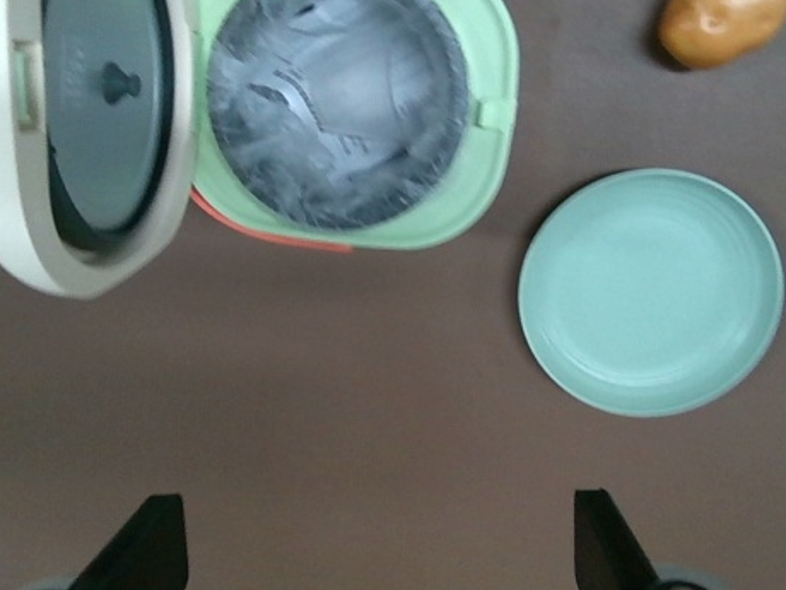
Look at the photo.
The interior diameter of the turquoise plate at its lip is 18.8 cm.
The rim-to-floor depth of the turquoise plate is 1.7 cm.
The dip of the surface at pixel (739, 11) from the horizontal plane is 7 deg.
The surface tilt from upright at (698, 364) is 70 deg.
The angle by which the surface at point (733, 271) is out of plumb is 77 deg.
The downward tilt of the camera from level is 71 deg.
